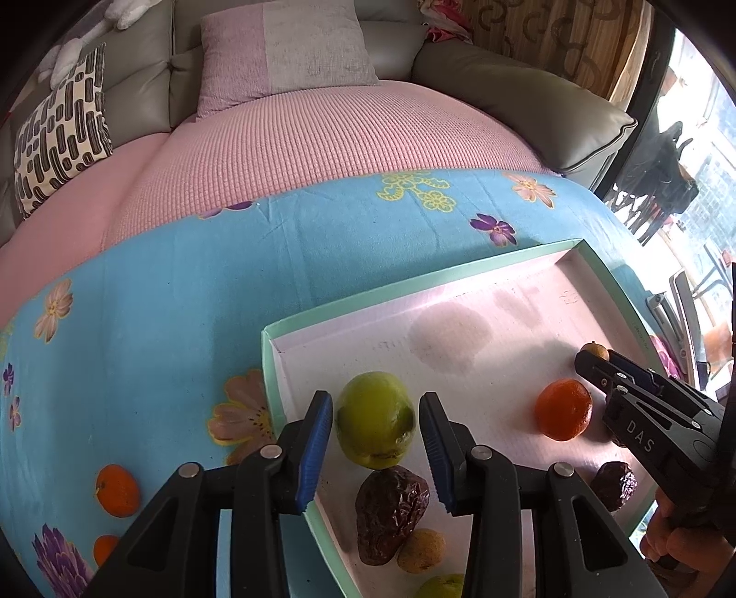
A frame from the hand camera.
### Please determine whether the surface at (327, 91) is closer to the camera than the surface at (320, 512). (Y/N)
N

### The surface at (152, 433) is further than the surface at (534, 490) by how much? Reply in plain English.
That's about 7.2 cm.

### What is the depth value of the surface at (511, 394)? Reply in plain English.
16.4 cm or so.

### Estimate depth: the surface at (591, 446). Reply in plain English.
Roughly 14.6 cm from the viewpoint.

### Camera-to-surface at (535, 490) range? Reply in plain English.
Looks like 6.2 cm.

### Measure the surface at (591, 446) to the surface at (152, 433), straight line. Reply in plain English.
Approximately 30.8 cm.

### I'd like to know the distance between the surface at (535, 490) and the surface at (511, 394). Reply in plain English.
Around 11.1 cm, point to point.

